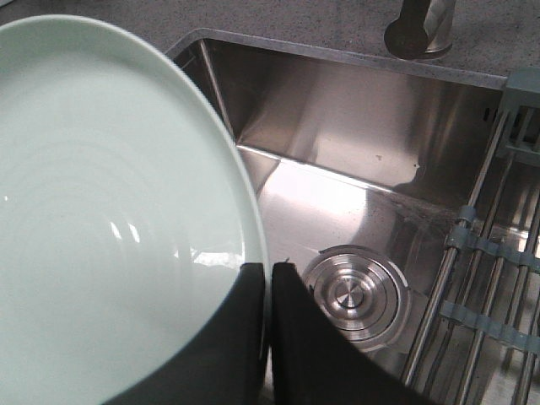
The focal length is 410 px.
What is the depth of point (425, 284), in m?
0.500
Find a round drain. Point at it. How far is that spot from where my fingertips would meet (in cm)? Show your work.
Where the fingertips would meet: at (268, 292), depth ≈ 12.0 cm
Round drain: at (354, 292), depth ≈ 50.9 cm
Ahead = object depth - fingertip depth = 50.9 - 12.0 = 38.9 cm
Right of the fingertips ≈ 10.5 cm
Down from the fingertips ≈ 9.7 cm
Total distance = √(ahead² + right² + down²) = √(38.9² + 10.5² + 9.7²) = 41.4 cm
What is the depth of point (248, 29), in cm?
53.0
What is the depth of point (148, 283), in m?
0.152
